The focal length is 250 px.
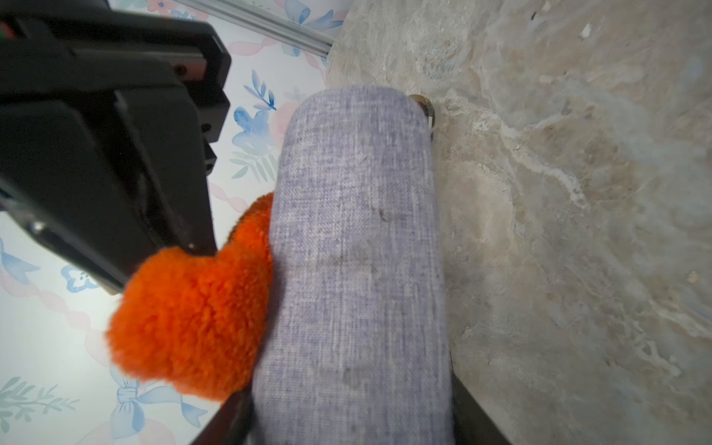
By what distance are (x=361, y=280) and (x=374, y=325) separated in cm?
1.2

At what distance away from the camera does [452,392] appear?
80 mm

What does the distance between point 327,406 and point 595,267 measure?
18.5 centimetres

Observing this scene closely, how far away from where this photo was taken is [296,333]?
7.2 centimetres

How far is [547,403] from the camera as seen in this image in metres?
0.176

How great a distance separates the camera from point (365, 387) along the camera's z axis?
0.219ft

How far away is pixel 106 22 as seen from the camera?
8.2 cm

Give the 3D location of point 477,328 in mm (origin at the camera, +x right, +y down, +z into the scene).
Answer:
(116, 87, 229)

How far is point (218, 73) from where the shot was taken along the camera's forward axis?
0.111m

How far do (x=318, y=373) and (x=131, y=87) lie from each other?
0.310 ft

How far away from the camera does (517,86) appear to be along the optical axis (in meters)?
0.208

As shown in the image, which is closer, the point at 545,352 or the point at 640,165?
the point at 640,165

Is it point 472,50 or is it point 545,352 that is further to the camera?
point 472,50

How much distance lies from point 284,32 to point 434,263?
0.777 metres

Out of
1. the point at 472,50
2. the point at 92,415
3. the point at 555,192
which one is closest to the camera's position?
the point at 555,192

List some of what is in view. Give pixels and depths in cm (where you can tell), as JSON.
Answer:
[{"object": "eyeglass case", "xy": [358, 231], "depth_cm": 7.8}, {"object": "orange cloth", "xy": [185, 326]}]

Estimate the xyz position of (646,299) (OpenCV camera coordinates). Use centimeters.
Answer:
(16.2, 3.7, 13.7)

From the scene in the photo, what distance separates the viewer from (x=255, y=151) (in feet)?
2.022
